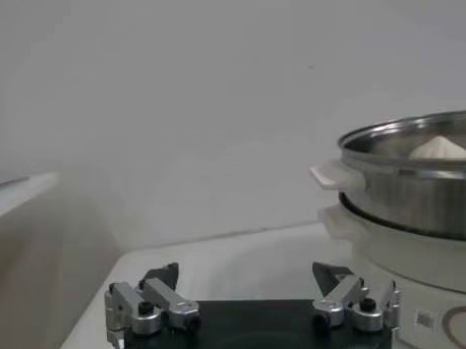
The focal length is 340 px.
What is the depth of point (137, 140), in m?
0.675
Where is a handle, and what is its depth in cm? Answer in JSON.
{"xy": [340, 178], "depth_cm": 36.0}
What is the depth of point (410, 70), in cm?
64.5
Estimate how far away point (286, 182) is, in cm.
70.5
